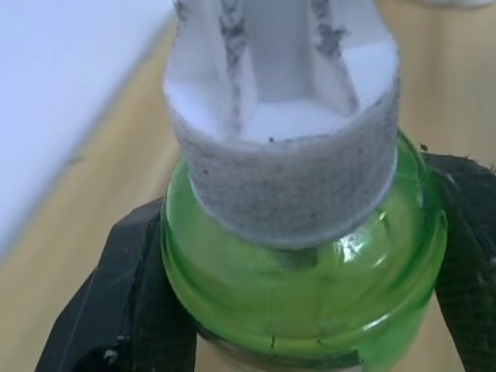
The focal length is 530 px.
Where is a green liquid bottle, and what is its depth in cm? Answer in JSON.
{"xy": [313, 321], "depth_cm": 6.6}
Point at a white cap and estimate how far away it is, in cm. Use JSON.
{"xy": [291, 159], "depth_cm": 5.6}
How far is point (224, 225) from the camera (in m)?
0.07
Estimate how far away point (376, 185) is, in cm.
6.2
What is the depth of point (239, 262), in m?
0.07
